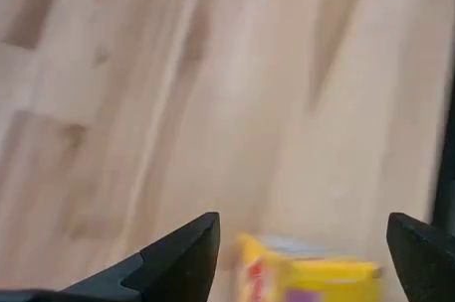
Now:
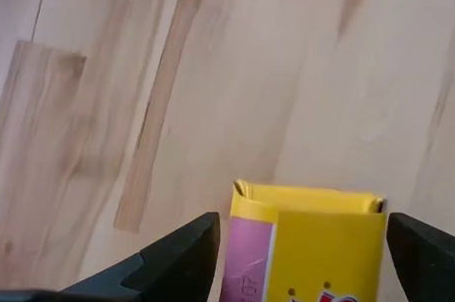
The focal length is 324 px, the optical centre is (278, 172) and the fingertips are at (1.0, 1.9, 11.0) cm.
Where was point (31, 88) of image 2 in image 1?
[29, 156]
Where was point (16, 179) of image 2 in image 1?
[13, 242]
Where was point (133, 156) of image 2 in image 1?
[134, 218]
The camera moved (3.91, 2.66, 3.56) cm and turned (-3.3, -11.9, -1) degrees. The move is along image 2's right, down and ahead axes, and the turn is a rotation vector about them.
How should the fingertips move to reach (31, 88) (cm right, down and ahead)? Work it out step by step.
Match in image 1: (29, 156)
Lens distortion: small
Corrected for the turn = (29, 156) rotated by (3.3, 11.9, 1) degrees = (122, 137)
Shift in x = 122 - 31 = 91 px
Pixels from centre = 122 - 278 = -156 px
Depth = (focal length * move right - pixels from centre * move ahead) / shift = (324 * 3.91 - (-156) * 3.56) / 91 = (1266.84 - (-555.36)) / 91 = 1822.2 / 91 = 20.0 cm
Right of the camera ~ -15.5 cm
Down from the camera ~ -5.3 cm
From the fingertips = (right, down, depth) - fingertips = (-15.5, -5.3, 20.0) - (1.0, 1.9, 11.0) = (-16.5, -7.2, 9.0) cm
Would the fingertips close on that exact spot? no
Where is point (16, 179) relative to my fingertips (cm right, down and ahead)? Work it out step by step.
Match in image 1: (13, 242)
Lens distortion: small
Corrected for the turn = (13, 242) rotated by (3.3, 11.9, 1) degrees = (111, 212)
Shift in x = 111 - 16 = 95 px
Pixels from centre = 111 - 278 = -167 px
Depth = (focal length * move right - pixels from centre * move ahead) / shift = (324 * 3.91 - (-167) * 3.56) / 95 = (1266.84 - (-594.52)) / 95 = 1861.36 / 95 = 19.6 cm
Right of the camera ~ -16.1 cm
Down from the camera ~ 0.4 cm
From the fingertips = (right, down, depth) - fingertips = (-16.1, 0.4, 19.6) - (1.0, 1.9, 11.0) = (-17.1, -1.5, 8.6) cm
Would the fingertips close on that exact spot? no
